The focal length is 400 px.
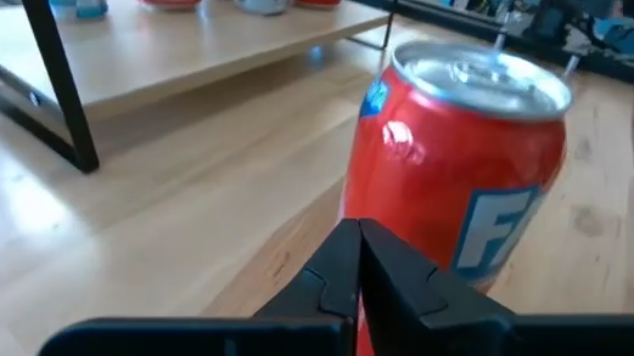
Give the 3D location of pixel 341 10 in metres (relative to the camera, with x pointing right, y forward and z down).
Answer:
(0.029, 0.471, -0.203)

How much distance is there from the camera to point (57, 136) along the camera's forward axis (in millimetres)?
265

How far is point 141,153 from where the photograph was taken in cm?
26.7

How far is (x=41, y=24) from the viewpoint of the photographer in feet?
0.60

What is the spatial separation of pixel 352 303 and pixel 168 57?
0.28 m

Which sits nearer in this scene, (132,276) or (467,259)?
(467,259)

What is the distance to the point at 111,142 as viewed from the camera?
10.68 inches

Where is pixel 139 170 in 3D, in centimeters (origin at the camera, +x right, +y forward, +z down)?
(-11.3, 25.2, -0.5)

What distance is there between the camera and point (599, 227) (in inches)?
10.46

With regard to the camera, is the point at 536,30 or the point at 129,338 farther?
the point at 536,30

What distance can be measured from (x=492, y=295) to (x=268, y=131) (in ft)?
0.64

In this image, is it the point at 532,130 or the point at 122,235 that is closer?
the point at 532,130

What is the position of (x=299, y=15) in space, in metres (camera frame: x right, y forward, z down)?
(-0.019, 0.432, -0.181)

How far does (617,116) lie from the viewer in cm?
43.7

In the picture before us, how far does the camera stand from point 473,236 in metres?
0.11

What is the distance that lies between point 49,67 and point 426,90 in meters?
0.19

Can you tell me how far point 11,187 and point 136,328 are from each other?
0.25 meters

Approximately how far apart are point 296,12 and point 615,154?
0.35 metres

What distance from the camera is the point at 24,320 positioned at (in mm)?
165

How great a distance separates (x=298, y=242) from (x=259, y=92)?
0.615ft

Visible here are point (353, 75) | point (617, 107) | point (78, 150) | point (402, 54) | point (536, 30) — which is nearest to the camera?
point (402, 54)

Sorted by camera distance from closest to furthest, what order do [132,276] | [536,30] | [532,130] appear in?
[532,130], [132,276], [536,30]

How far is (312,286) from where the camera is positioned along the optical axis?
0.222ft
